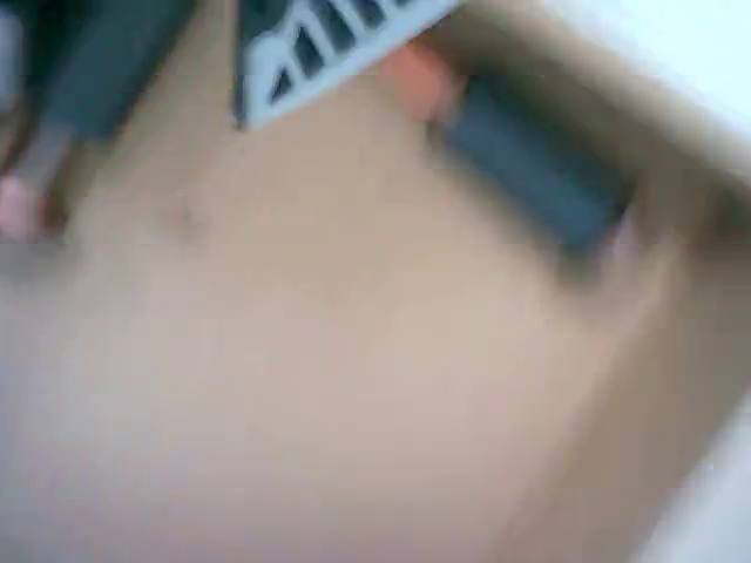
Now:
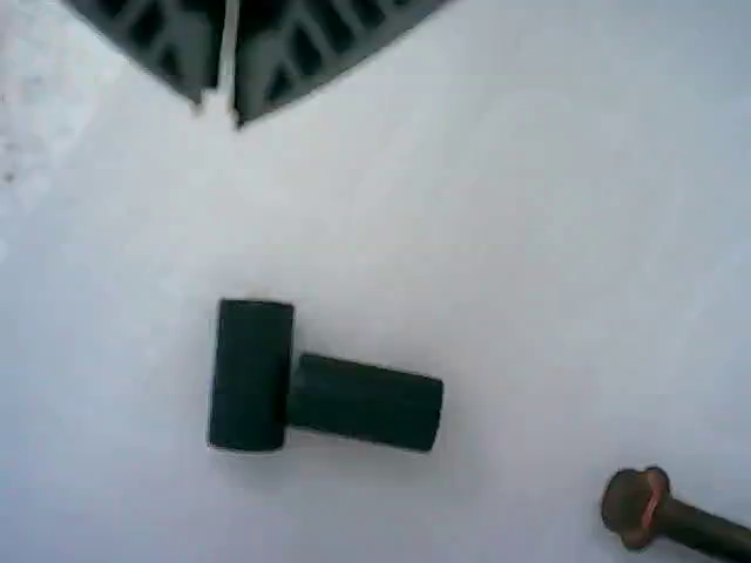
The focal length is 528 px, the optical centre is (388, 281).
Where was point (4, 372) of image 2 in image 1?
out of view
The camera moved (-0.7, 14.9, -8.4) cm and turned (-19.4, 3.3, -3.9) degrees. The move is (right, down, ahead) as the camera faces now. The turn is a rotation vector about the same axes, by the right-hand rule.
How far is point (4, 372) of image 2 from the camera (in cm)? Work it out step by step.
In image 1: out of view, so can't triangulate
Depth by eye ≈ 28.0 cm
